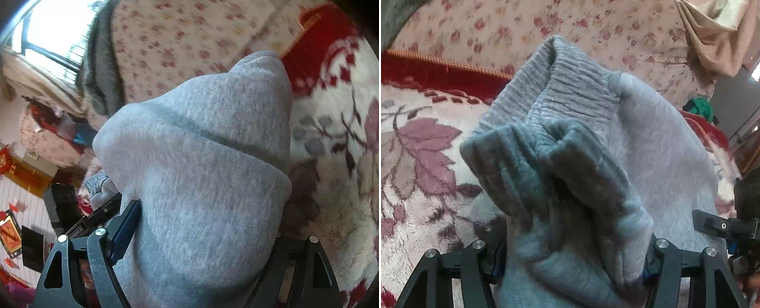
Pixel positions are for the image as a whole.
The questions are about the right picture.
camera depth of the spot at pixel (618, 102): 10.6 centimeters
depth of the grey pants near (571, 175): 5.0 centimeters
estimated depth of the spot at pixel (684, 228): 11.2 centimeters
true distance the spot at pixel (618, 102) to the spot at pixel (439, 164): 18.2 centimeters
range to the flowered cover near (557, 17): 32.6 centimeters
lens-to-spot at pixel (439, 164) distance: 15.4 centimeters
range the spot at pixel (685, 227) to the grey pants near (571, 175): 12.6 centimeters
